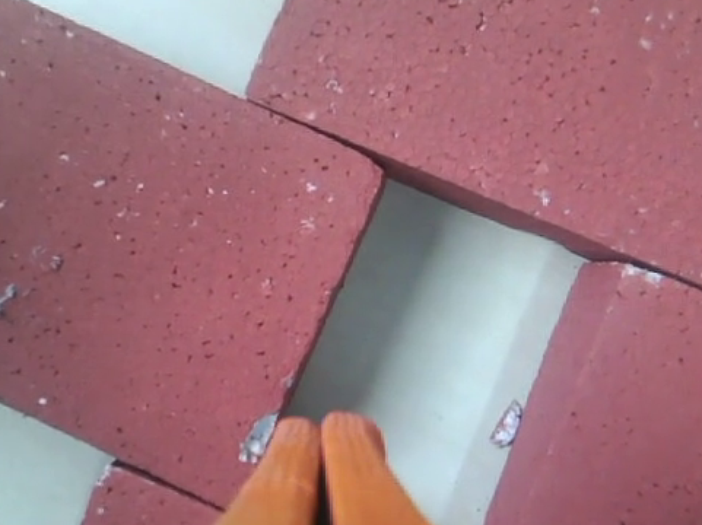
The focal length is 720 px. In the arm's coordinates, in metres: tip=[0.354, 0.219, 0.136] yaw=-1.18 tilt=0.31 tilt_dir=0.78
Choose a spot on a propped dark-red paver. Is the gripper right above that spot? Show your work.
Propped dark-red paver: pixel (107, 244)
Going straight down, the gripper lands at: (367, 336)
Gap right in the picture ≈ -0.081 m
Gap up in the picture ≈ 0.034 m
Picture right, in the arm's axes = (cos(yaw), sin(yaw)) = (cos(-1.18), sin(-1.18)) = (0.381, -0.925)
Picture up, in the arm's axes = (-sin(yaw), cos(yaw)) = (0.925, 0.381)
Move = gap right × picture right + gap up × picture up = -0.081 × (0.381, -0.925) + 0.034 × (0.925, 0.381) = (0.001, 0.088) m
New position = tip + move = (0.354, 0.219) + (0.001, 0.088) = (0.355, 0.307) m
Distance to move = √(0.001² + 0.088²) = 0.088 m
Lined up (within 0.02 m)? 0.088 ≥ 0.02, so no
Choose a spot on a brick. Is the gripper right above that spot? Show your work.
Brick: pixel (600, 105)
Going straight down, the gripper lands at: (367, 336)
Gap right in the picture ≈ 0.069 m
Gap up in the picture ≈ 0.079 m
Picture right, in the arm's axes = (cos(yaw), sin(yaw)) = (cos(-1.18), sin(-1.18)) = (0.381, -0.925)
Picture up, in the arm's axes = (-sin(yaw), cos(yaw)) = (0.925, 0.381)
Move = gap right × picture right + gap up × picture up = 0.069 × (0.381, -0.925) + 0.079 × (0.925, 0.381) = (0.099, -0.034) m
New position = tip + move = (0.354, 0.219) + (0.099, -0.034) = (0.453, 0.185) m
Distance to move = √(0.099² + (-0.034)²) = 0.105 m
Lined up (within 0.02 m)? 0.105 ≥ 0.02, so no
